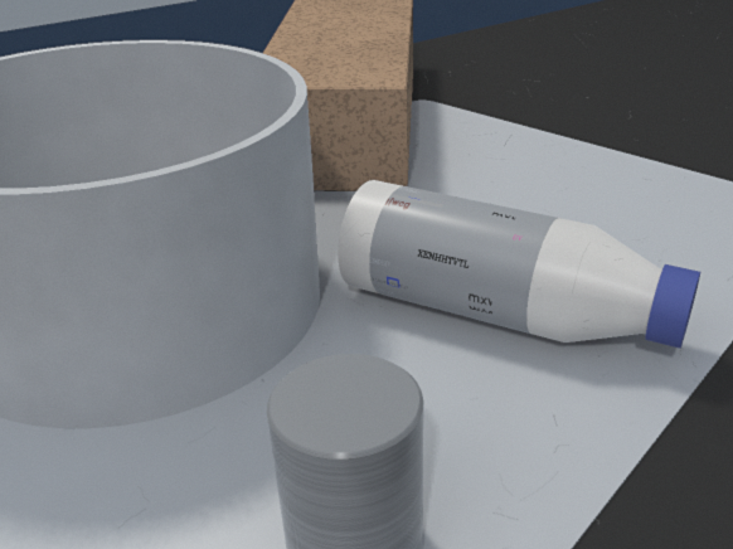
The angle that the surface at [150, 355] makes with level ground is 89°.
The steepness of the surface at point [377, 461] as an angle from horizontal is 90°.
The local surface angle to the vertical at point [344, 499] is 0°.
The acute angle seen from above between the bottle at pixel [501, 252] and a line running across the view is 28°.
